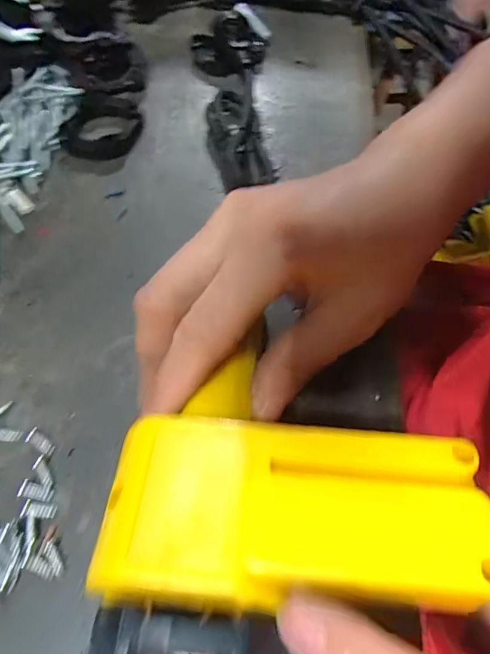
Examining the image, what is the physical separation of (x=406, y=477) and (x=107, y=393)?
139 mm

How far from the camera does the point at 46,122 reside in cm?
29.9

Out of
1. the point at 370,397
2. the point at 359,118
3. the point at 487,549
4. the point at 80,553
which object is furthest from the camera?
the point at 359,118

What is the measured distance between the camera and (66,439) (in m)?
0.194

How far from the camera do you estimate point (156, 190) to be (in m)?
0.271

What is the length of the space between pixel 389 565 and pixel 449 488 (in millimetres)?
30

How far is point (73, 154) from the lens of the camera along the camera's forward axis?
291 mm

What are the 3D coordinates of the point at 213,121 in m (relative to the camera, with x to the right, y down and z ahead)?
(-0.022, -0.141, 0.295)

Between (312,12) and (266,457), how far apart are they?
0.397m

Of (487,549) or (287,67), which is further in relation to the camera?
(287,67)

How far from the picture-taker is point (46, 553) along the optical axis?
16.8 centimetres

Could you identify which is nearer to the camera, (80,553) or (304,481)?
(304,481)

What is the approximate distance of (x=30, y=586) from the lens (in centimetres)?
16.3

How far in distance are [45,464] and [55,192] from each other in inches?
6.76

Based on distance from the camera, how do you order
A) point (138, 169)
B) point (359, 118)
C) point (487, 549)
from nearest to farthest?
point (487, 549)
point (138, 169)
point (359, 118)

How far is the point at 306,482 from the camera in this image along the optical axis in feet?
0.419

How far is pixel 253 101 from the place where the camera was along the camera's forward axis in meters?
0.312

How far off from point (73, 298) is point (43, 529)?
0.116m

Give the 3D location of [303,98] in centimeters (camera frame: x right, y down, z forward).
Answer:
(4.3, -16.7, 31.5)

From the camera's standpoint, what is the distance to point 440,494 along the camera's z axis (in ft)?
0.411

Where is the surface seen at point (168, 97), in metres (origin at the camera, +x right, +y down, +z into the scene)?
(-0.058, -0.172, 0.323)

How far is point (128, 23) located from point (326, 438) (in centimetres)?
41.1
